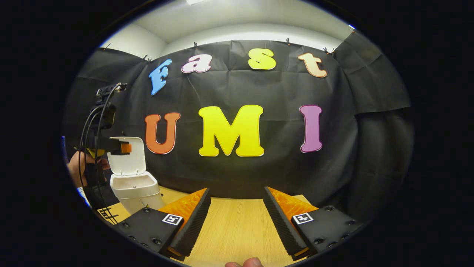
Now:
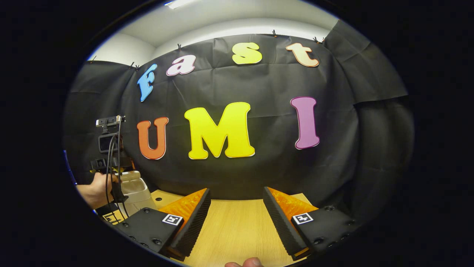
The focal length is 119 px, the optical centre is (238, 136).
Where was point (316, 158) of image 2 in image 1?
[317, 162]
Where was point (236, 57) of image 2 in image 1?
[252, 62]
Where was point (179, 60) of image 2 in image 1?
[195, 58]
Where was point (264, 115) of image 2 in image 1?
[274, 119]
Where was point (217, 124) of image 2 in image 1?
[230, 123]
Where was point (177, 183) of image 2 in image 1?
[182, 179]
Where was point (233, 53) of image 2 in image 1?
[249, 58]
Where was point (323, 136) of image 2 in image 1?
[325, 142]
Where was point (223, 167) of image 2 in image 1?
[229, 166]
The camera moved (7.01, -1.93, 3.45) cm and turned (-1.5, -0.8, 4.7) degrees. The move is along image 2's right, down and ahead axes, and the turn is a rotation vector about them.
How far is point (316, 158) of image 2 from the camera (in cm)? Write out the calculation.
In image 1: (317, 162)
Lens distortion: too large to triangulate
Depth by eye ~ 59.1 cm
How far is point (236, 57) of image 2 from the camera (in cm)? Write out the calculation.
In image 1: (252, 62)
Lens distortion: too large to triangulate
Depth by eye ~ 64.1 cm
